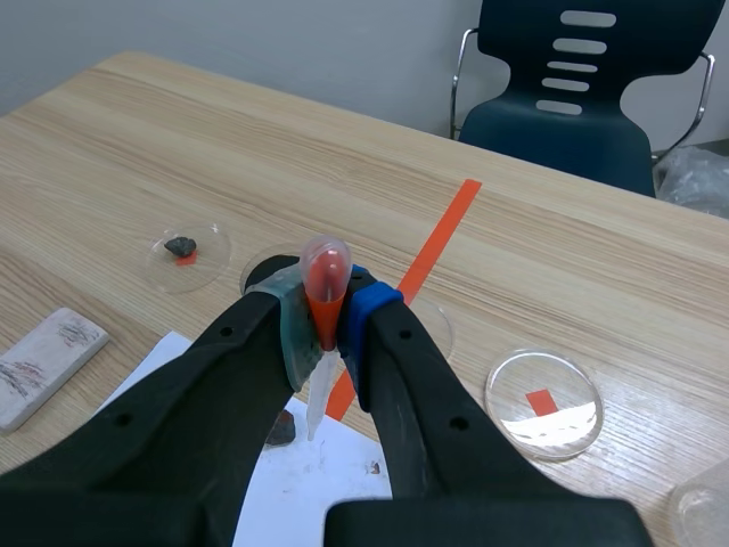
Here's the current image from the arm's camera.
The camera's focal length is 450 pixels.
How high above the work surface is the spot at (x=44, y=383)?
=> Its height is 1.5 cm.
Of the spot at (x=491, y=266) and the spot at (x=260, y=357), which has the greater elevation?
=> It's the spot at (x=260, y=357).
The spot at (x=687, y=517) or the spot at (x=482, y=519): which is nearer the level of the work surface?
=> It's the spot at (x=687, y=517).
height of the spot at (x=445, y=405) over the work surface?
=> Its height is 29.0 cm.
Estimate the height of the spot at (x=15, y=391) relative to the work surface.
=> Its height is 1.6 cm.
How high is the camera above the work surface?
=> The camera is at 35.7 cm.
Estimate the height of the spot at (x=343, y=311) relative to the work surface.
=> Its height is 26.5 cm.
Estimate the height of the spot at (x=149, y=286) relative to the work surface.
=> It's 0.0 cm up.
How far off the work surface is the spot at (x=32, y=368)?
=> Its height is 1.7 cm.
